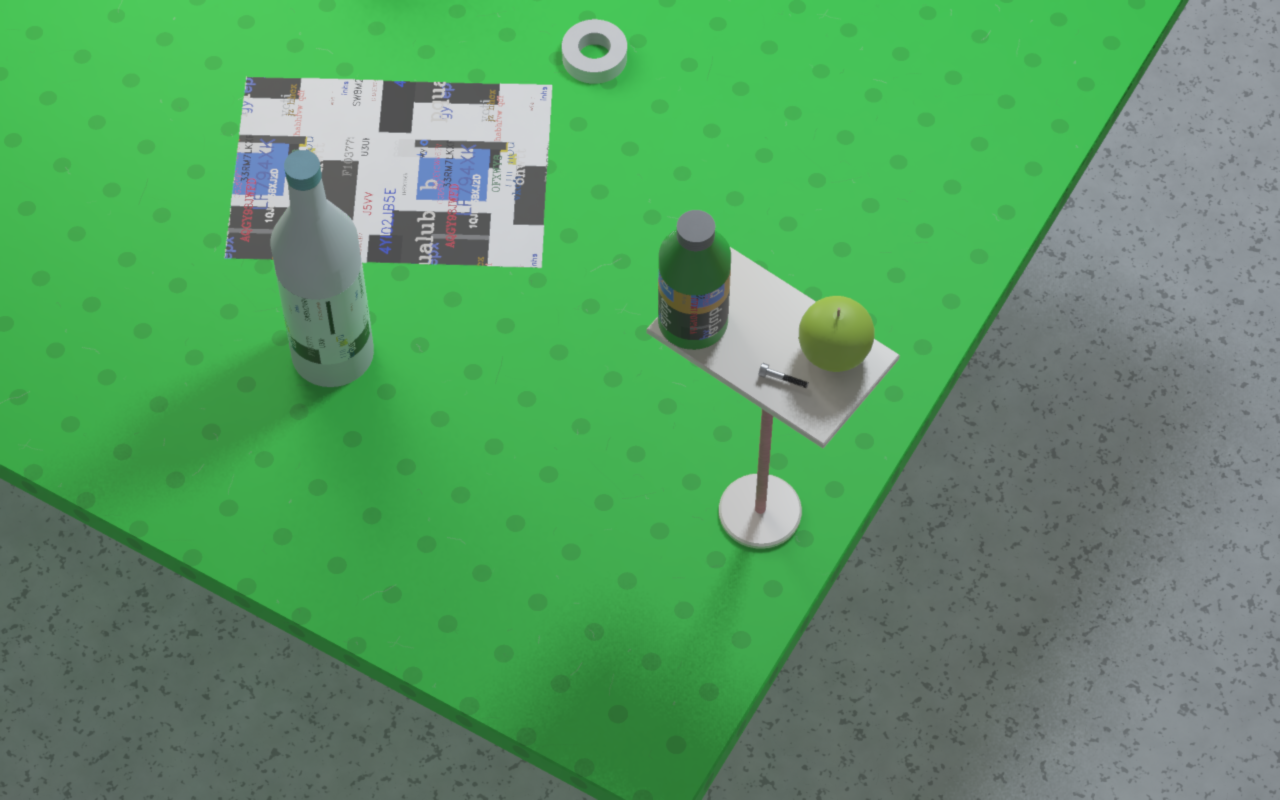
(1) What's the z-distance of the spot at pixel [357, 176] from the camera?
Options: 9.6 feet | 15.1 feet | 6.1 feet | 23.9 feet
Solution: 9.6 feet
(2) What's the z-distance of the bottle @ [694, 283] from the camera?
Options: 20.2 feet | 32.3 feet | 7.9 feet | 12.6 feet
Solution: 7.9 feet
(3) What's the z-distance of the spot at pixel [20, 762] from the camera?
Options: 2.7 feet | 5.6 feet | 11.7 feet
Solution: 11.7 feet
(4) What's the z-distance of the bolt @ [781, 376] from the camera?
Options: 16.6 feet | 34.1 feet | 8.1 feet
Solution: 8.1 feet
(5) What's the z-distance of the spot at pixel [92, 295] from the camera?
Options: 5.9 feet | 3.7 feet | 9.4 feet
Solution: 9.4 feet
